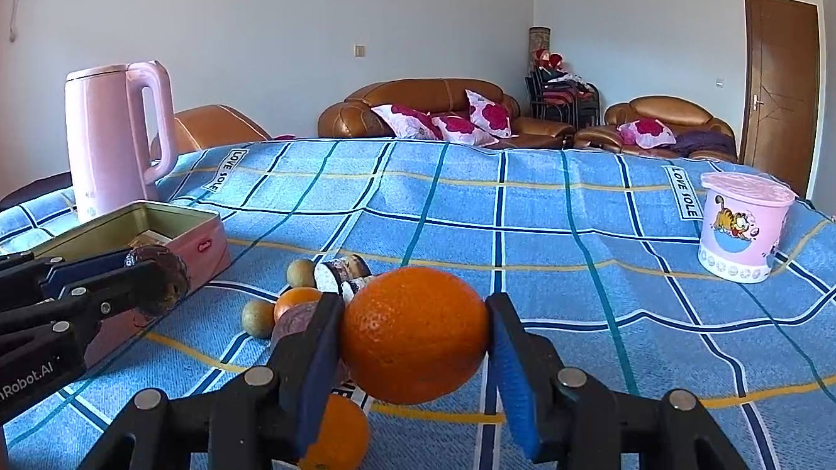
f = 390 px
**The pink cartoon cup seen at (744, 207) is how far from the camera? [centimeters]**
about 23.8 cm

**Does the orange seen at (415, 332) measure wider than 8 cm across? Write 1 for yes and 0 for no.**
0

**Distance, the pink cartoon cup seen at (744, 207) to the orange seen at (415, 332)? [centimeters]**
about 31.7 cm

